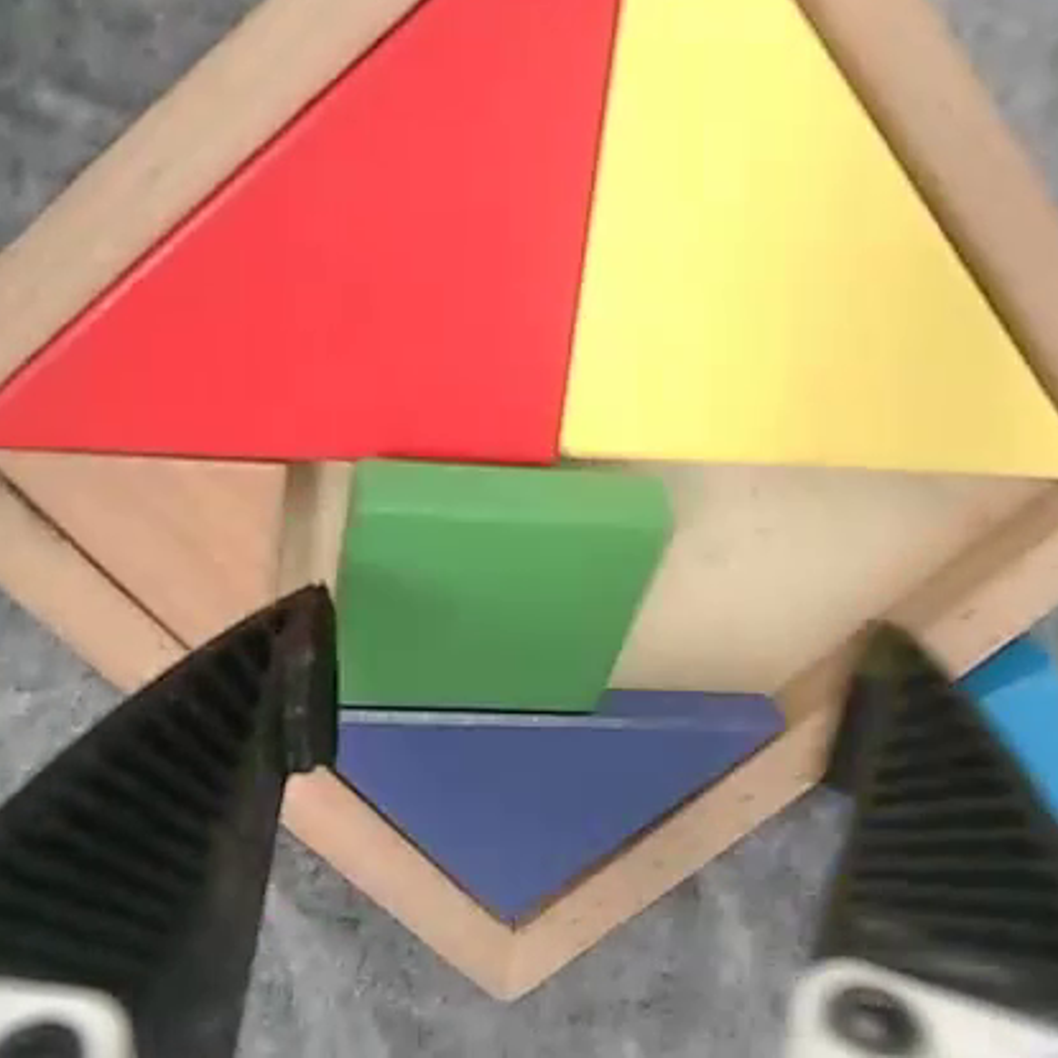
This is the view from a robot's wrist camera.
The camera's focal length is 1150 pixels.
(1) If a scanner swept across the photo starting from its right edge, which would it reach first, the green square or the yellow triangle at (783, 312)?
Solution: The yellow triangle
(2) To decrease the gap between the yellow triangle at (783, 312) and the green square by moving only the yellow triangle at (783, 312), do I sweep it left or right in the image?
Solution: Left
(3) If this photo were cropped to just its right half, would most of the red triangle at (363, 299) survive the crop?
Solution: No
